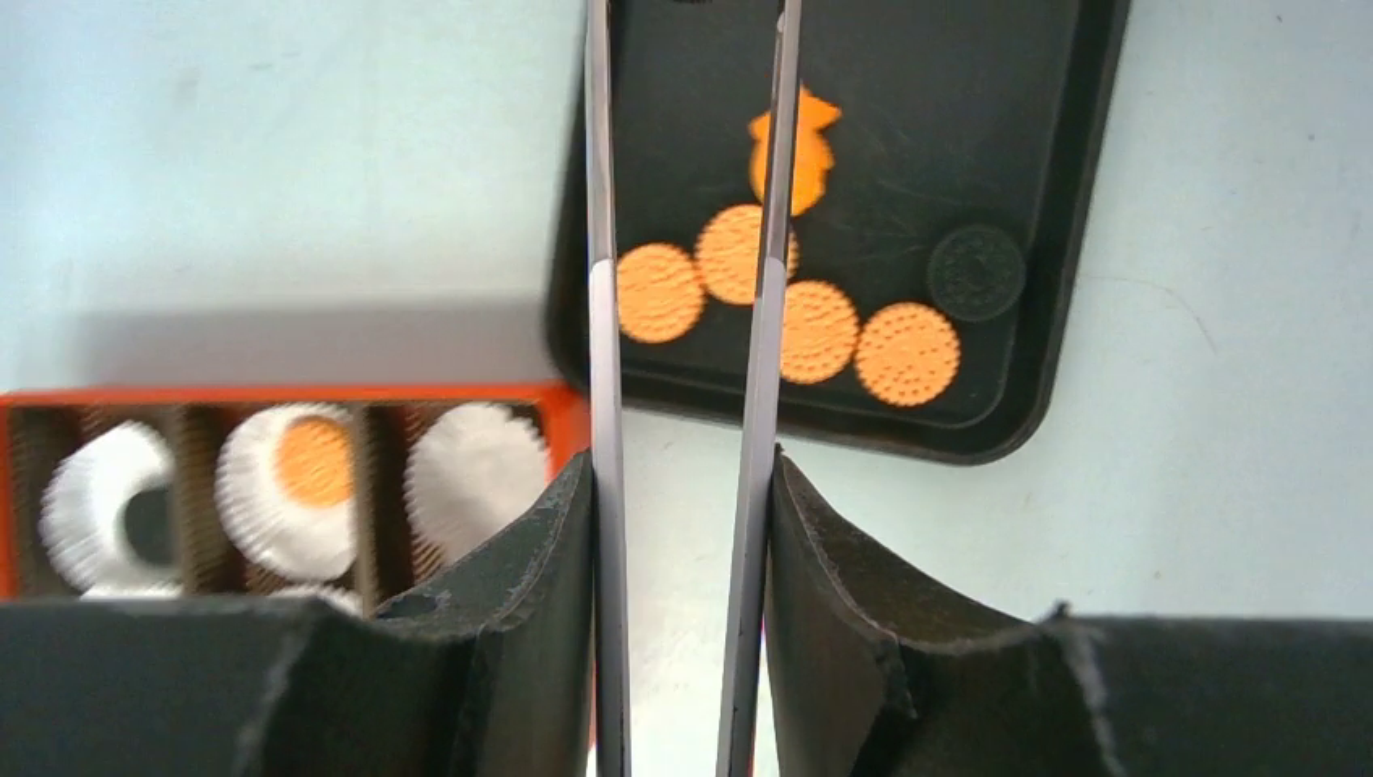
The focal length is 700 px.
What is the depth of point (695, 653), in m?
0.369
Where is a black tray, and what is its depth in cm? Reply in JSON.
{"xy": [965, 81], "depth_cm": 32.9}
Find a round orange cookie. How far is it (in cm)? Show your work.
Pixel: (907, 340)
Opposite edges: (857, 354), (959, 354)
Size in the image = 959 − 857 = 102 px
Real size ≈ 4.7 cm
Distance = focal length × real size ÷ size in the image = 700 × 4.7 ÷ 102 = 32.3 cm
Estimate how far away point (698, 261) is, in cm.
34.4
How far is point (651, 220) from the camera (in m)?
0.355
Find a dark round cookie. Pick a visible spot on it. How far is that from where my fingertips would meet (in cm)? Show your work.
Where the fingertips would meet: pixel (684, 468), depth ≈ 14.9 cm
Dark round cookie: pixel (975, 259), depth ≈ 32.2 cm
Ahead = object depth − fingertip depth = 32.2 − 14.9 = 17.3 cm
Right of the fingertips ≈ 13.3 cm
Down from the fingertips ≈ -7.7 cm
Straight-line distance = √(ahead² + right² + down²) = √(17.3² + 13.3² + (-7.7)²) = 23.1 cm
